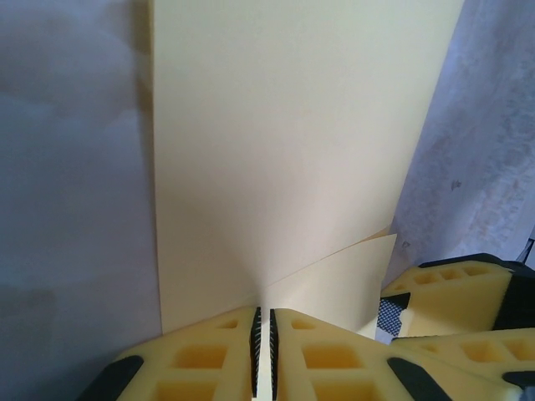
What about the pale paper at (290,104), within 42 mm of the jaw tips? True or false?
false
